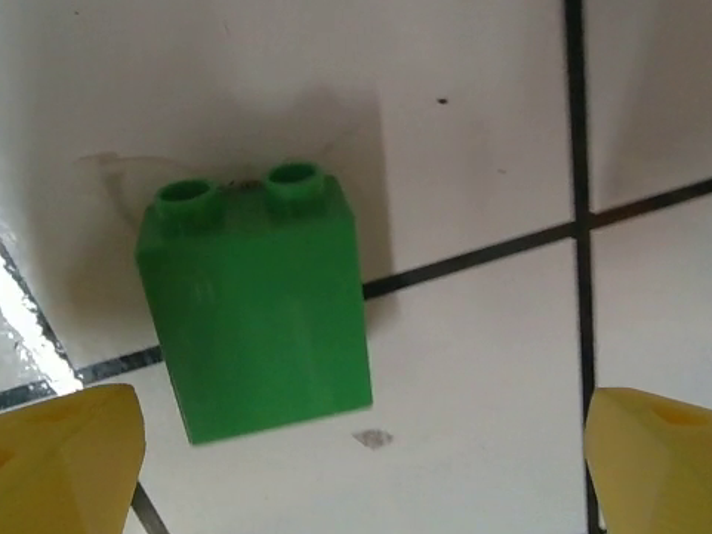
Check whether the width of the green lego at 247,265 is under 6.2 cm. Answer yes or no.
Yes.
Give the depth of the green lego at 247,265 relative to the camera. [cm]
8.4
